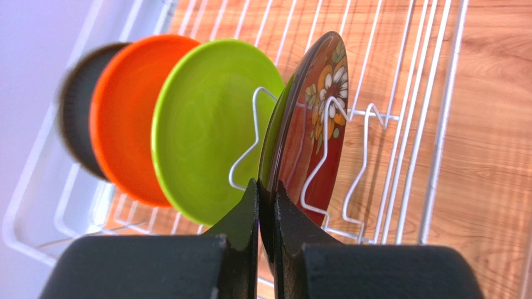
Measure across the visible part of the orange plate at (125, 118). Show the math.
True size ≈ 12.2 cm
Edge pixels: (124, 192), (152, 35)
Apparent size = √((152 - 124)² + (192 - 35)²) = 159 px
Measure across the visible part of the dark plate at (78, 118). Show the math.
True size ≈ 10.3 cm
Edge pixels: (78, 163), (99, 48)
Apparent size = √((99 - 78)² + (163 - 48)²) = 117 px
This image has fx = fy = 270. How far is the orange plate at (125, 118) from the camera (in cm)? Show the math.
Distance from the camera = focal length · true size / apparent size = 270 · 12.2 / 159 = 20.7 cm
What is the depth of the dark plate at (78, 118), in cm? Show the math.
Distance from the camera = focal length · true size / apparent size = 270 · 10.3 / 117 = 23.8 cm
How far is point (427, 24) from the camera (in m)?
0.274
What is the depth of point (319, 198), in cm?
20.2
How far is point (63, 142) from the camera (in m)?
0.228
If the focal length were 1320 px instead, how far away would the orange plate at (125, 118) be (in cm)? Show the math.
Distance from the camera = focal length · true size / apparent size = 1320 · 12.2 / 159 = 101.3 cm
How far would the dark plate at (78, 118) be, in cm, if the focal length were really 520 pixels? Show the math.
Distance from the camera = focal length · true size / apparent size = 520 · 10.3 / 117 = 45.8 cm
